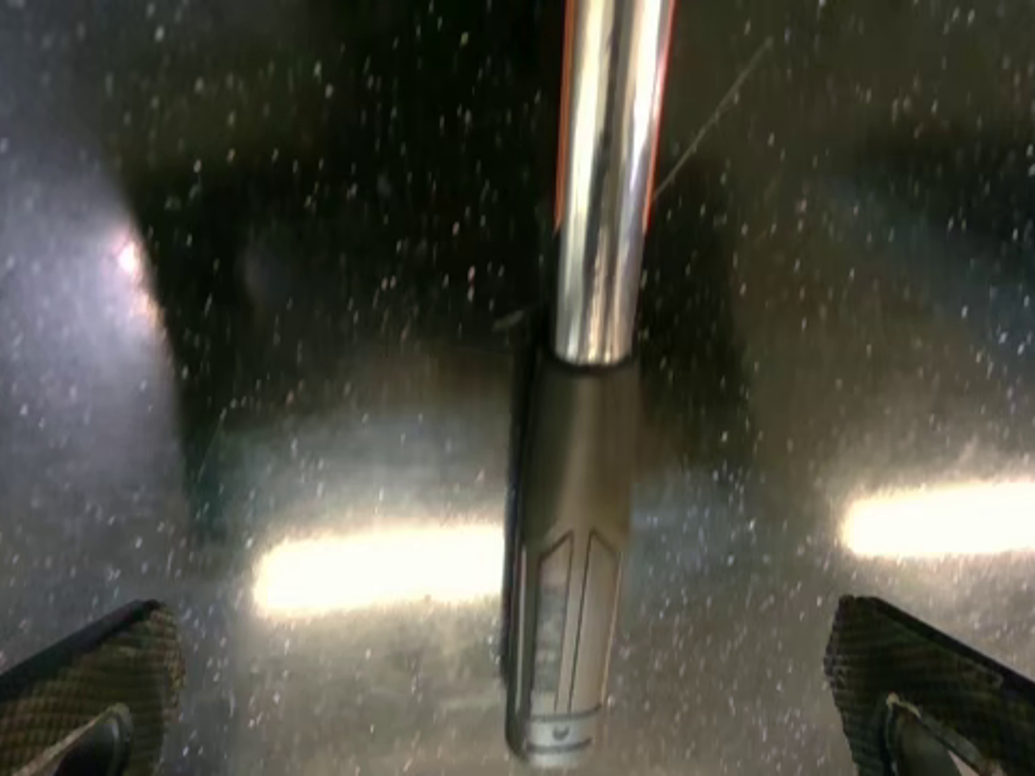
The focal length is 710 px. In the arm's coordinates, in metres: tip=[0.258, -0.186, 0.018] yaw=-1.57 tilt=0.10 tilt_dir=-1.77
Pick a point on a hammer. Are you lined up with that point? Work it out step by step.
Hammer: pixel (570, 537)
Where the gripper would land: (496, 510)
Gap right in the image ≈ 0.011 m
Gap up in the image ≈ 0.000 m
Image right, in the arm's axes = (cos(yaw), sin(yaw)) = (cos(-1.57), sin(-1.57)) = (0.001, -1.000)
Image up, in the arm's axes = (-sin(yaw), cos(yaw)) = (1.000, 0.001)
Move = gap right × image right + gap up × image up = 0.011 × (0.001, -1.000) + 0.000 × (1.000, 0.001) = (0.000, -0.011) m
Target = tip + move = (0.258, -0.186) + (0.000, -0.011) = (0.258, -0.197) m
Length of the move = √(0.000² + (-0.011)²) = 0.011 m
Lined up (within 0.02 m)? 0.011 < 0.02, so yes
